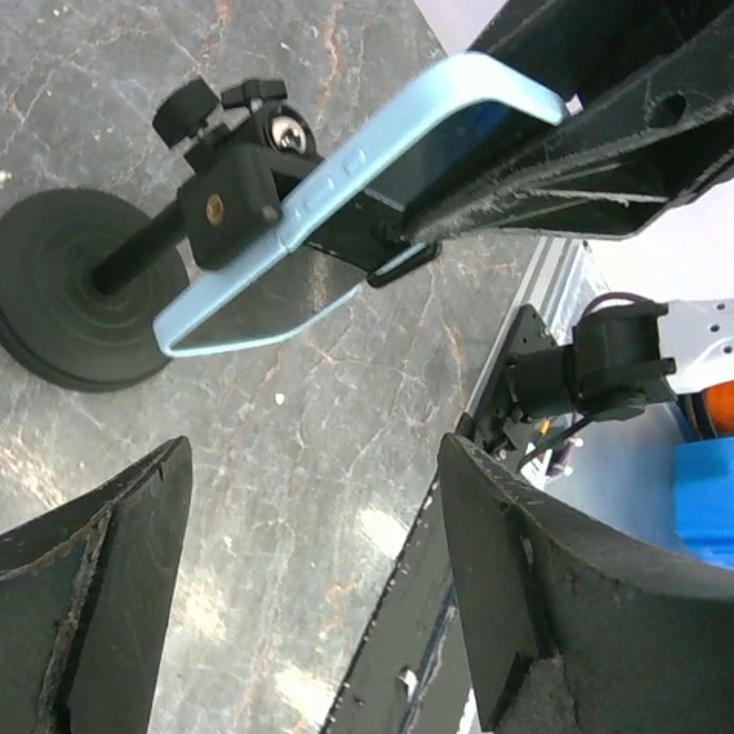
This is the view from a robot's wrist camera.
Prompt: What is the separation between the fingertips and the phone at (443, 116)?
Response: About 0.084m.

